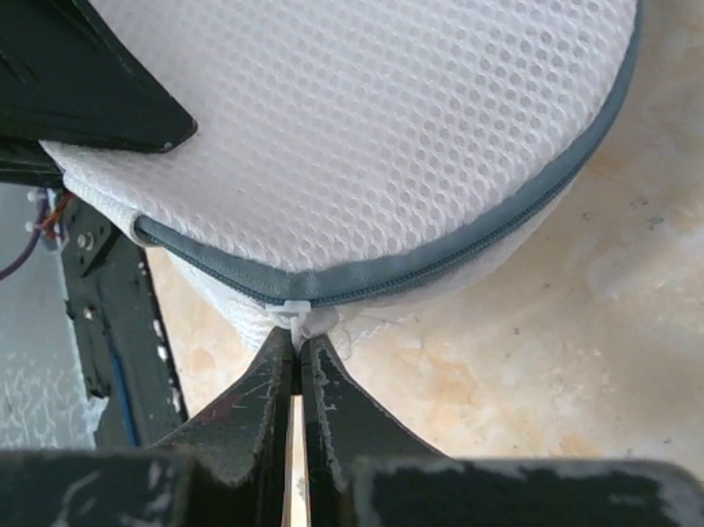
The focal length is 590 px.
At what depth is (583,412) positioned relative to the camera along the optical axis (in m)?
0.183

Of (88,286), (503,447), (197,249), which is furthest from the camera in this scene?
(88,286)

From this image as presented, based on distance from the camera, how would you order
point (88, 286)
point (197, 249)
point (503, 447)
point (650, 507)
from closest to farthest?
point (650, 507) → point (197, 249) → point (503, 447) → point (88, 286)

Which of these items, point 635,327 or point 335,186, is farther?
point 635,327

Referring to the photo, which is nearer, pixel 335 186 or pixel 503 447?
pixel 335 186

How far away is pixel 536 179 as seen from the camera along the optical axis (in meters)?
0.139

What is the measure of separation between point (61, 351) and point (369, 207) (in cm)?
41.8

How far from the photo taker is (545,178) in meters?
0.139

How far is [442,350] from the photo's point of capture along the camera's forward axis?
219 mm

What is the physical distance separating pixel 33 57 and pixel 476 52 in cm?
10.7

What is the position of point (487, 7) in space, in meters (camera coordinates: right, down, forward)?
(0.033, -0.063, 0.145)

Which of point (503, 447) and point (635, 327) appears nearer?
point (635, 327)

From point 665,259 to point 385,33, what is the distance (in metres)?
0.099

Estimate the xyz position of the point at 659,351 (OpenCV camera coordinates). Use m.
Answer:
(0.086, 0.025, 0.169)

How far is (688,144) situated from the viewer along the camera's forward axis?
166 mm

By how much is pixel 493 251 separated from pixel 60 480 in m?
0.125

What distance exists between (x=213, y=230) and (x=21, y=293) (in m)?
0.505

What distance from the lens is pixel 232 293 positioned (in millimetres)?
144

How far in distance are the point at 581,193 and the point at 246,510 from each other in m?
0.168

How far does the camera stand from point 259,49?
15.4cm

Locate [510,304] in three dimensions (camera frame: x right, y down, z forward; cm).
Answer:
(5.3, 1.4, 20.1)

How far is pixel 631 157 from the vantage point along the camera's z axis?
0.176 m

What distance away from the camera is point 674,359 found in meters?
0.166
